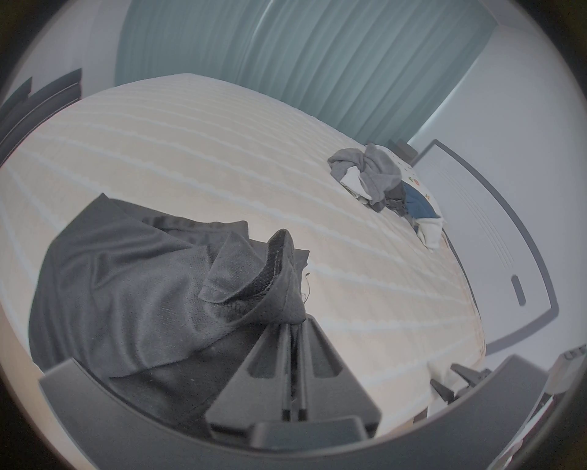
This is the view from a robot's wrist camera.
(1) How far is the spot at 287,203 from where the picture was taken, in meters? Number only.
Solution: 0.274
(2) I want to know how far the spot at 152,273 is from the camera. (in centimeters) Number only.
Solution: 11.5
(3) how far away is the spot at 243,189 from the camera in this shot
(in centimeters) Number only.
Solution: 24.8
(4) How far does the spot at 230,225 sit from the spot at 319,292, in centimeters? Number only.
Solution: 14.3
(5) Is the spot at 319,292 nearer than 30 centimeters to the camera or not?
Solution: Yes.
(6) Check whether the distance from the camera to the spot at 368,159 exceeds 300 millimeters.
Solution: Yes.
